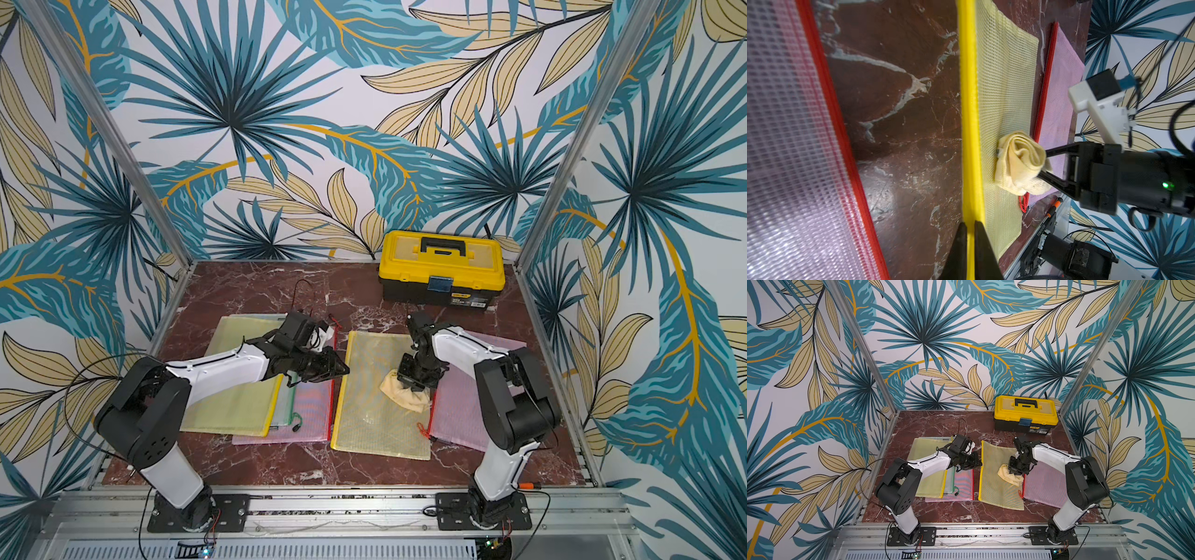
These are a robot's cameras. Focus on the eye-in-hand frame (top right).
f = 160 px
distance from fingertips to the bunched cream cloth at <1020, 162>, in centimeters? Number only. 11.5
